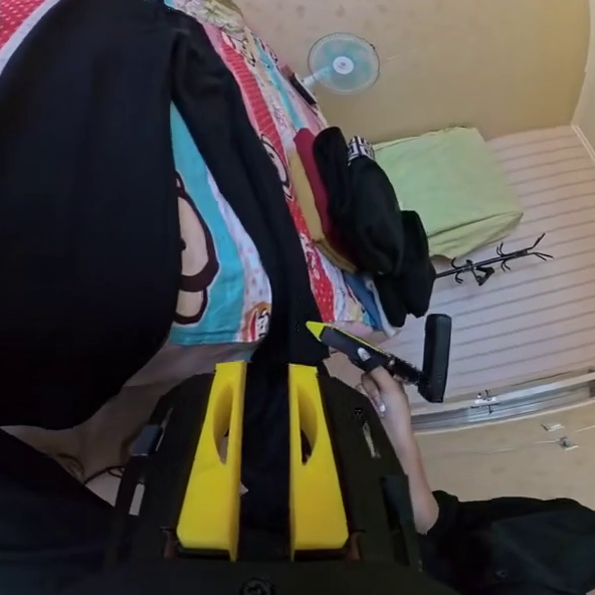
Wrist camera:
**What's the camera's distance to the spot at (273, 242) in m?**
Approx. 0.444 m

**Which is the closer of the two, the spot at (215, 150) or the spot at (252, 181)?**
The spot at (215, 150)

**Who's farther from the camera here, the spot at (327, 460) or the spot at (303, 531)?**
The spot at (327, 460)

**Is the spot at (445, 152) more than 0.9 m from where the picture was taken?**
Yes

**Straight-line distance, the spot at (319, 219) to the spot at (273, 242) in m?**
Approx. 0.267 m

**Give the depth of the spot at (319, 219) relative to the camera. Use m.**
Approx. 0.675 m

